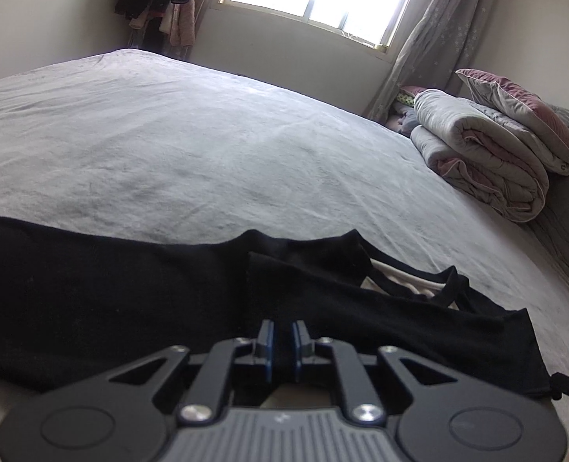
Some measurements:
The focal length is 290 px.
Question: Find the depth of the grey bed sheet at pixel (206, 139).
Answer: The camera is 420 millimeters from the grey bed sheet at pixel (206, 139).

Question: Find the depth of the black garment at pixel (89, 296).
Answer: The camera is 148 millimeters from the black garment at pixel (89, 296).

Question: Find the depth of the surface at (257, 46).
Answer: The camera is 1981 millimeters from the surface at (257, 46).

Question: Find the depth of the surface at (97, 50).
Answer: The camera is 1519 millimeters from the surface at (97, 50).

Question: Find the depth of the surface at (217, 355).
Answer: The camera is 85 millimeters from the surface at (217, 355).

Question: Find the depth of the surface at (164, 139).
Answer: The camera is 375 millimeters from the surface at (164, 139).

